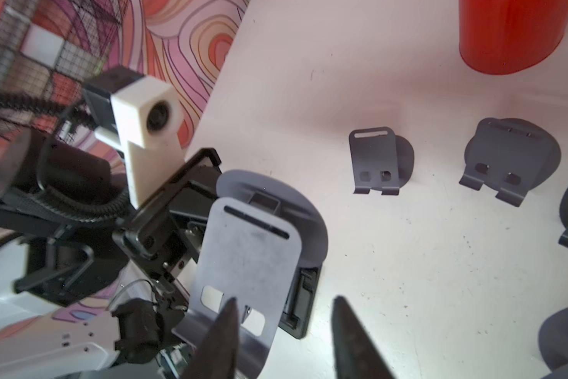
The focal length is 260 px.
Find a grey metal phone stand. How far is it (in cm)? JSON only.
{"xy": [513, 153], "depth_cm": 26.0}
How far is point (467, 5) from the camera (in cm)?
28.0
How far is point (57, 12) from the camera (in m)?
0.480
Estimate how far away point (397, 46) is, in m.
0.440
